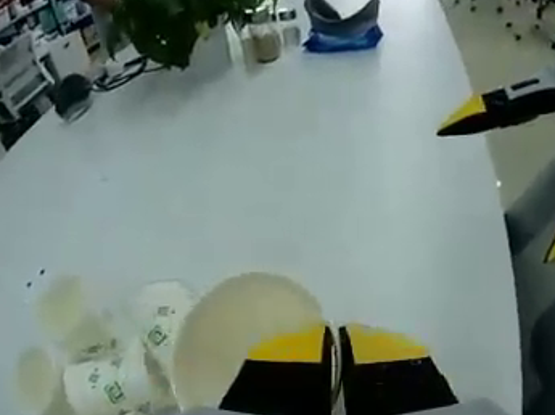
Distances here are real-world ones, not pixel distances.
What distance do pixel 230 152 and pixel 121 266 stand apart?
0.234 metres

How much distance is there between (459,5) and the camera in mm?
2906

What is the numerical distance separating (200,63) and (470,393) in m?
0.771

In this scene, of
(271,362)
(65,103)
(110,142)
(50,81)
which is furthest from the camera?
(50,81)

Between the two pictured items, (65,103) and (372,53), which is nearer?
(372,53)

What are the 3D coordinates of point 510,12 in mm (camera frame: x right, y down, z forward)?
(2509, -2111, 2620)

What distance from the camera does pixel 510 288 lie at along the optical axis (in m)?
0.263

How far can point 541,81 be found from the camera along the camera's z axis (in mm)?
204

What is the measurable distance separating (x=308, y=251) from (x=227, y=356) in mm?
237

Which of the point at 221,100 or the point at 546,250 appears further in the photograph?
the point at 221,100

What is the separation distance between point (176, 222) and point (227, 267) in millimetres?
111

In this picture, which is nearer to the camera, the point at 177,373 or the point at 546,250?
the point at 177,373

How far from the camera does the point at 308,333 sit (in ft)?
0.347

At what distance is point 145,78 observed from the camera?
0.843 metres

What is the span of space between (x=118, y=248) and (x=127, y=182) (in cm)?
13.8

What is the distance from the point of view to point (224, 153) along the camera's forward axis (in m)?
0.511

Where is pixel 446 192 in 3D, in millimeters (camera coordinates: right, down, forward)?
(195, -15, 361)

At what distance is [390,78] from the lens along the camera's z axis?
0.560 meters

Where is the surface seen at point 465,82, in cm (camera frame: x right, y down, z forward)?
(32.7, -21.5, 50.2)

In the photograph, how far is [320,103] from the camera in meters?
0.547

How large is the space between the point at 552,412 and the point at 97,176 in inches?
27.92

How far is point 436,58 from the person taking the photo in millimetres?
583

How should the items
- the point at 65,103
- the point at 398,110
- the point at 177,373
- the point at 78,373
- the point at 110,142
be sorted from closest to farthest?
the point at 177,373 → the point at 78,373 → the point at 398,110 → the point at 110,142 → the point at 65,103
